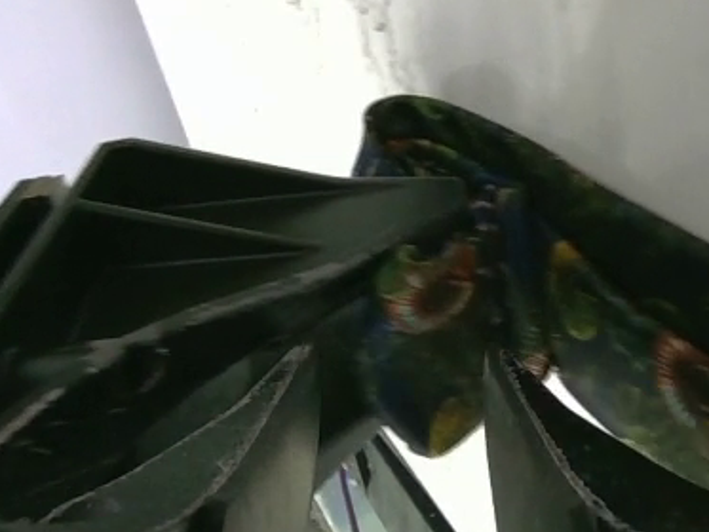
| pixel 462,325 depth (from camera) | 15.3 cm |
| pixel 517,192 depth (from camera) | 15.2 cm |
| pixel 76,29 depth (from camera) | 67.6 cm |
| pixel 409,143 depth (from camera) | 18.2 cm |
